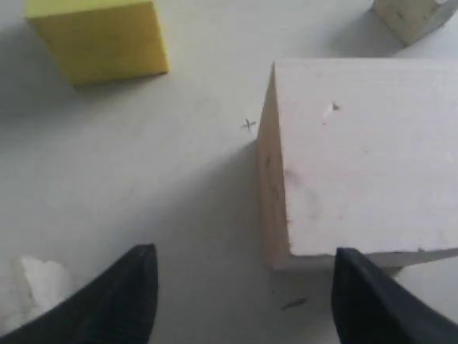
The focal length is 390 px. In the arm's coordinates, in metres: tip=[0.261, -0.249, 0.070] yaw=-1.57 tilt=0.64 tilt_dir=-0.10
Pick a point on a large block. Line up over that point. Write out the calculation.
Large block: pixel (371, 168)
Where the gripper would land: (234, 278)
Error right in the picture ≈ 0.046 m
Error up in the picture ≈ 0.038 m
Picture right, in the arm's axes = (cos(yaw), sin(yaw)) = (cos(-1.57), sin(-1.57)) = (0.001, -1.000)
Picture up, in the arm's axes = (-sin(yaw), cos(yaw)) = (1.000, 0.001)
Move = error right * picture right + error up * picture up = 0.046 * (0.001, -1.000) + 0.038 * (1.000, 0.001) = (0.038, -0.046) m
Target = tip + move = (0.261, -0.249) + (0.038, -0.046) = (0.299, -0.295) m
Length of the move = sqrt(0.038^2 + (-0.046)^2) = 0.060 m
Lined up to begin with (within 0.02 m)? 0.060 >= 0.02, so no
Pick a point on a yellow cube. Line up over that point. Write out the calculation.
Yellow cube: pixel (100, 41)
Where the gripper would land: (234, 278)
Error right in the picture ≈ -0.075 m
Error up in the picture ≈ 0.121 m
Picture right, in the arm's axes = (cos(yaw), sin(yaw)) = (cos(-1.57), sin(-1.57)) = (0.001, -1.000)
Picture up, in the arm's axes = (-sin(yaw), cos(yaw)) = (1.000, 0.001)
Move = error right * picture right + error up * picture up = -0.075 * (0.001, -1.000) + 0.121 * (1.000, 0.001) = (0.121, 0.075) m
Target = tip + move = (0.261, -0.249) + (0.121, 0.075) = (0.382, -0.174) m
Length of the move = sqrt(0.121^2 + 0.075^2) = 0.142 m
Lined up to begin with (within 0.02 m)? 0.142 >= 0.02, so no
